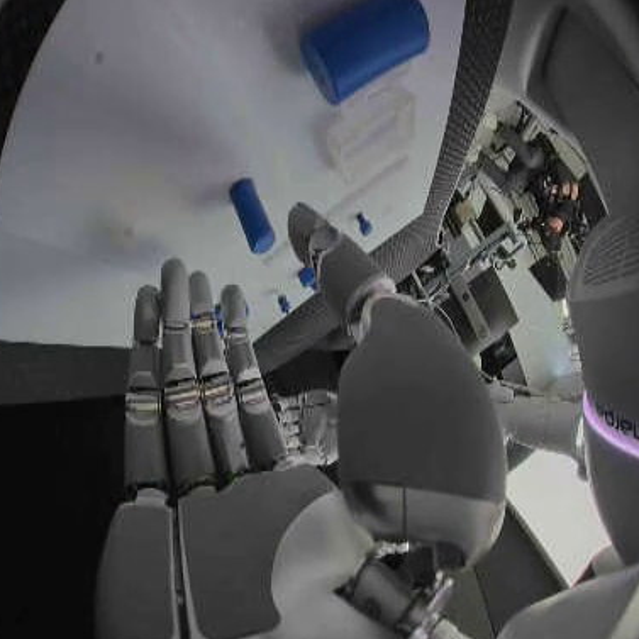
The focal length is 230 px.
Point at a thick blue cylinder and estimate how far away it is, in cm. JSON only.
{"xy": [253, 217], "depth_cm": 12.0}
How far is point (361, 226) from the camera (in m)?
0.226
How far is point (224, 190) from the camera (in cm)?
12.8
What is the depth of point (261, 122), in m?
0.107
